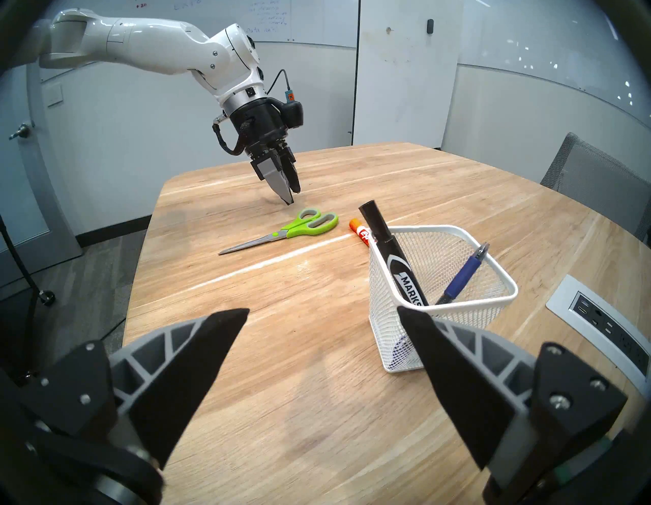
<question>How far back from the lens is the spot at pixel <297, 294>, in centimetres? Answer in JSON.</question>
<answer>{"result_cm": 30.4}</answer>
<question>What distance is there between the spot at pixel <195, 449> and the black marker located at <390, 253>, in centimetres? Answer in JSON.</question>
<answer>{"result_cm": 22.1}</answer>
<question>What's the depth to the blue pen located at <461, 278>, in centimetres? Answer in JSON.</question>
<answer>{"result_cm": 19.3}</answer>
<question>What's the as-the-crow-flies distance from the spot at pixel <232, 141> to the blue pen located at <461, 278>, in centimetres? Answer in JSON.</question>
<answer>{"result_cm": 196.6}</answer>
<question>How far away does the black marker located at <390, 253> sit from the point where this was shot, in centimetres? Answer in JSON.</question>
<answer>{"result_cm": 19.7}</answer>
